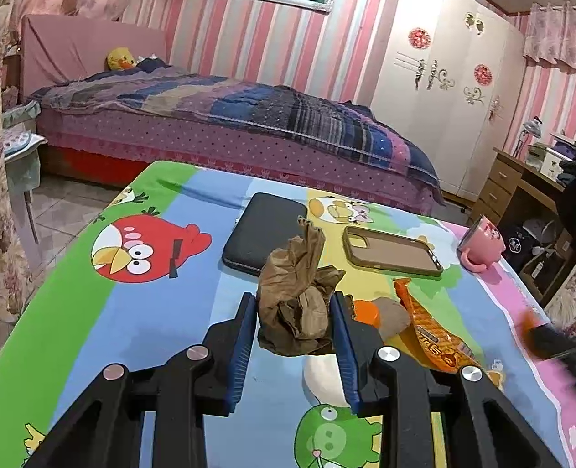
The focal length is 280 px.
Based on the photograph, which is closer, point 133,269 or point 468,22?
point 133,269

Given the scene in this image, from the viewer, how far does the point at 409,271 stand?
34.8cm

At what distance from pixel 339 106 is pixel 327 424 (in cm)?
217.3

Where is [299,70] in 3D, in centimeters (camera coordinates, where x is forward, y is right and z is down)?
(261.2, 11.5, -171.8)

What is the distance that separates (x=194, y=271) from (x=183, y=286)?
0.024 metres

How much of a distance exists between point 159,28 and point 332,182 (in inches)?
112.11

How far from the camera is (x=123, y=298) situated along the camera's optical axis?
8.34 inches

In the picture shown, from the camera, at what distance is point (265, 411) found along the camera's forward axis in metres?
0.166

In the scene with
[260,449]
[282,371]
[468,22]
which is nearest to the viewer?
[260,449]

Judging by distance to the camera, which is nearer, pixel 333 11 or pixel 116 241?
pixel 116 241

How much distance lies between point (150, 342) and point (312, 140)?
0.979 metres

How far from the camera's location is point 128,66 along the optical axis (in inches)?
65.95

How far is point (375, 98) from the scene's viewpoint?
218.2cm

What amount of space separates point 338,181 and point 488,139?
231.0 cm

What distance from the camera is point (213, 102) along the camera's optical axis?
1064mm

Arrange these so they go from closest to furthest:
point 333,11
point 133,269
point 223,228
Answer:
point 133,269 < point 223,228 < point 333,11

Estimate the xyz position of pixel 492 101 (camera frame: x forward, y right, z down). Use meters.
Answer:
(2.042, 2.055, -1.335)

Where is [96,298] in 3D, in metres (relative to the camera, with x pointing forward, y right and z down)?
(0.202, -0.168, 0.056)

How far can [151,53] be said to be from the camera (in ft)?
7.100

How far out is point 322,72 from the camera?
260.9 cm

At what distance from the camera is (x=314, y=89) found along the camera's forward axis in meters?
2.707

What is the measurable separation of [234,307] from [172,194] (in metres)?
0.216

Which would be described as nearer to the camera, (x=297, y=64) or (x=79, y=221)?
(x=79, y=221)
